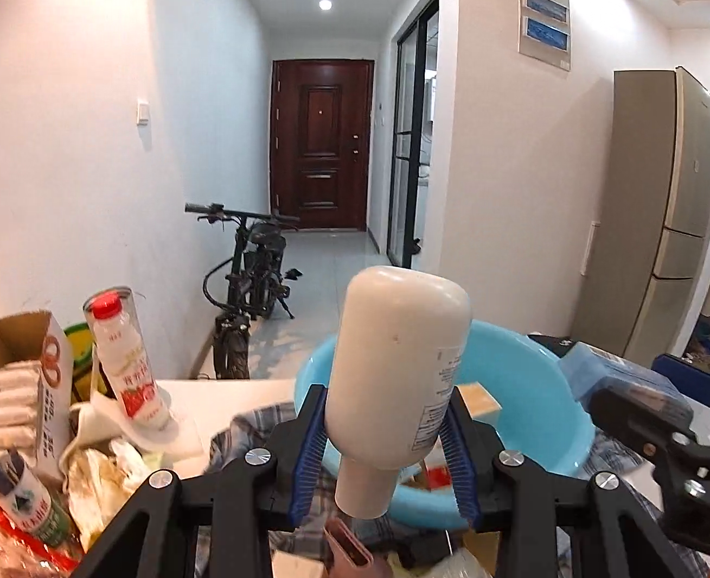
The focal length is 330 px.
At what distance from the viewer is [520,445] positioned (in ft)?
1.097

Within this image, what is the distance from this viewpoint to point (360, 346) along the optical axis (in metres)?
0.089

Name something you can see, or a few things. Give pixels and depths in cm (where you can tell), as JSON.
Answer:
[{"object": "white bottle", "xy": [400, 364], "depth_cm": 8.5}, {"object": "dark red door", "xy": [320, 144], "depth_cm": 365.6}, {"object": "black bicycle", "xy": [251, 276]}, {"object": "tall beige fridge", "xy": [659, 206]}, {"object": "open carton", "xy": [18, 379]}, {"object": "strawberry milk bottle", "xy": [129, 364], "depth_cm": 32.6}]

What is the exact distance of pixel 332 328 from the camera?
6.767ft

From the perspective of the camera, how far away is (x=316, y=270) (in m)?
2.942

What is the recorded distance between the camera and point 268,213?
3.762 meters

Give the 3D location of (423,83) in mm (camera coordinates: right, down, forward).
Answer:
(460, -1485, 2038)

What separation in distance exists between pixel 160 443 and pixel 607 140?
2.136 m

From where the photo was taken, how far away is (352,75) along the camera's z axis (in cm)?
333.4

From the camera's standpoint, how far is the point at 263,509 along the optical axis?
0.062 metres

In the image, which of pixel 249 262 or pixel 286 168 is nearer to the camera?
pixel 249 262

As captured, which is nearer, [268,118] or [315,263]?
[315,263]

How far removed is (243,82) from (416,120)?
56.00 inches

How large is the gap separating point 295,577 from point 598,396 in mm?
246

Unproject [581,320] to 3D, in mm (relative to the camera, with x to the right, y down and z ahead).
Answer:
(1350, 172, 1656)

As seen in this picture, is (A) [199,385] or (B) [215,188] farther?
(B) [215,188]

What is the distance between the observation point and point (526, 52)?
3.698 feet

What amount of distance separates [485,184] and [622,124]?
2.965 feet
